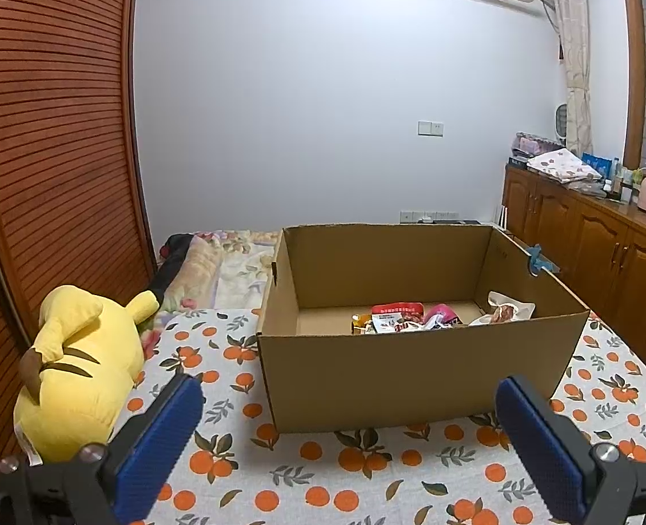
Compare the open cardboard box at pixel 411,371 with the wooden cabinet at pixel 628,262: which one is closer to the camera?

open cardboard box

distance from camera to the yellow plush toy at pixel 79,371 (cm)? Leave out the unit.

45.0

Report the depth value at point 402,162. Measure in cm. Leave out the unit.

215.7

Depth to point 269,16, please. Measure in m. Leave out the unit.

1.712

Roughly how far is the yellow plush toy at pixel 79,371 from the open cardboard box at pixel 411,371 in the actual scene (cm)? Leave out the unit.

50.9

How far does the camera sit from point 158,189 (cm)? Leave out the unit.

212.8

